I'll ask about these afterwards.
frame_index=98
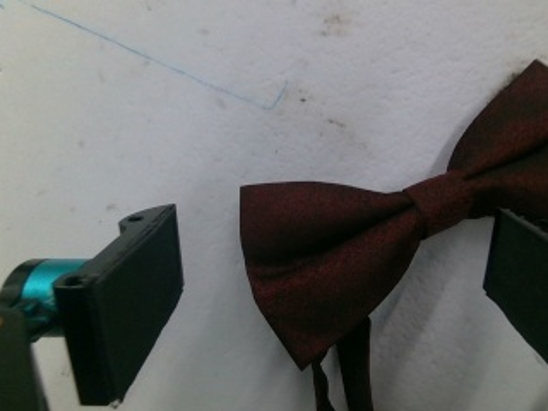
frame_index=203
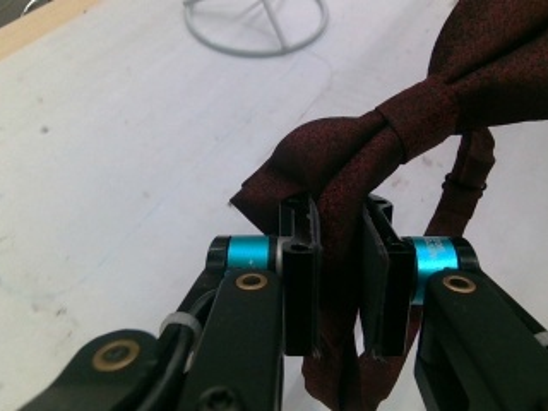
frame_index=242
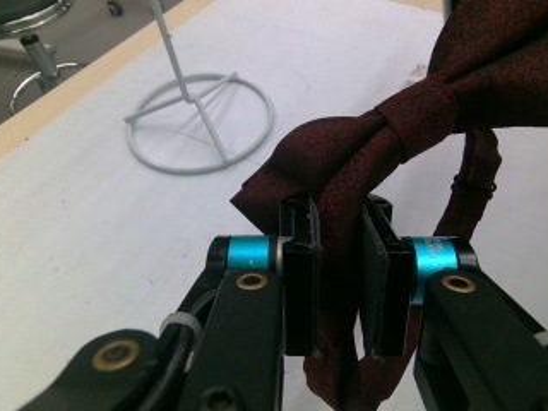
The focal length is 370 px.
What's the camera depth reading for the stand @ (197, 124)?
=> 0.355 m
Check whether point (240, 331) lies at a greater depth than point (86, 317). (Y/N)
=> N
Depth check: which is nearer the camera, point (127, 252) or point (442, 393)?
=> point (442, 393)
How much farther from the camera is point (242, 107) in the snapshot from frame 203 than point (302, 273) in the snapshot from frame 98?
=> 0.201 m
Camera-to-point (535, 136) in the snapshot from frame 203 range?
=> 0.284 m
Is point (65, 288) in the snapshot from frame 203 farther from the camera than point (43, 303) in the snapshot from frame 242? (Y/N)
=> N
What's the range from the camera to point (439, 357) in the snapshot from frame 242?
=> 0.063 m
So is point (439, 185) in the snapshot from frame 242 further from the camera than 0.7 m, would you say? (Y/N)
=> N
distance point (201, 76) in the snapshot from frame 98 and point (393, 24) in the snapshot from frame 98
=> 0.079 m
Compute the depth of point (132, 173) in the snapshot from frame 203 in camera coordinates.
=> 0.265 m
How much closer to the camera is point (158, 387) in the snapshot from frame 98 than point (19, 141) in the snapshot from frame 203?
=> 0.145 m
